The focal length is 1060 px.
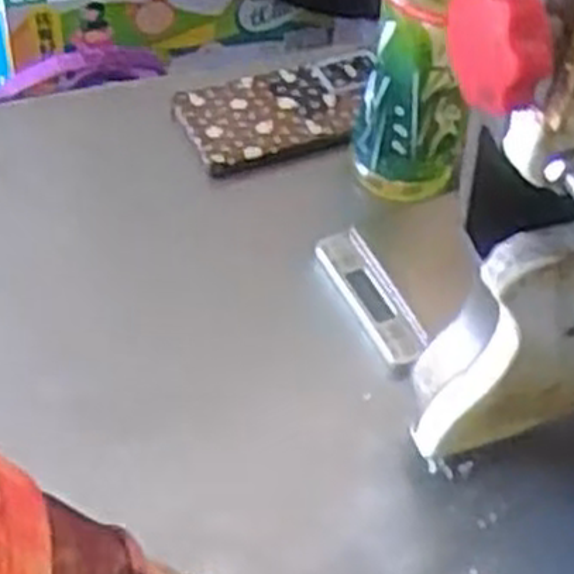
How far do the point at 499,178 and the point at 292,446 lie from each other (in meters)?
0.230

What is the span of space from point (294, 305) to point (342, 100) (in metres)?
0.180

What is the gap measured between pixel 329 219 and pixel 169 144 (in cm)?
12.9

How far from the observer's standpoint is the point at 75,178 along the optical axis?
727 millimetres

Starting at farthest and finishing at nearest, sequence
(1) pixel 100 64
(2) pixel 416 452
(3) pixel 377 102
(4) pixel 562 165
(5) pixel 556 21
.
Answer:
(1) pixel 100 64 → (3) pixel 377 102 → (2) pixel 416 452 → (4) pixel 562 165 → (5) pixel 556 21

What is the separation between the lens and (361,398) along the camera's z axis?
0.626 m

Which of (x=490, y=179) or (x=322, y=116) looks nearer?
(x=490, y=179)

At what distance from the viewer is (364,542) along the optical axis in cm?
57.3

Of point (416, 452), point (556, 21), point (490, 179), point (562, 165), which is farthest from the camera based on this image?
point (416, 452)

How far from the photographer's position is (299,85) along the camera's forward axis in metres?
0.778

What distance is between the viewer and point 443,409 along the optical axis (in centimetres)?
55.6

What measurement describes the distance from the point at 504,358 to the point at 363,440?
12.5 centimetres

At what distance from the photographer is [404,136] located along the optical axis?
687 millimetres

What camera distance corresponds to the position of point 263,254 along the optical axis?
696 mm

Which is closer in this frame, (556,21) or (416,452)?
(556,21)

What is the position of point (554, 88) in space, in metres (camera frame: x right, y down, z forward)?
(0.093, -0.069, 0.369)

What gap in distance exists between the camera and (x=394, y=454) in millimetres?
602

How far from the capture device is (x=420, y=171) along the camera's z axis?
70.5 centimetres

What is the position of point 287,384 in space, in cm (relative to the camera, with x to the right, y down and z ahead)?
(0.0, 5.8, 64.2)

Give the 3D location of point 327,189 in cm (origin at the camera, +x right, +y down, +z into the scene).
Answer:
(2.8, -6.7, 72.9)

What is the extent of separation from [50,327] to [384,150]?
0.249 m

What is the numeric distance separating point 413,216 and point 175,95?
0.631 ft

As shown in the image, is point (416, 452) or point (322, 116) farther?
point (322, 116)
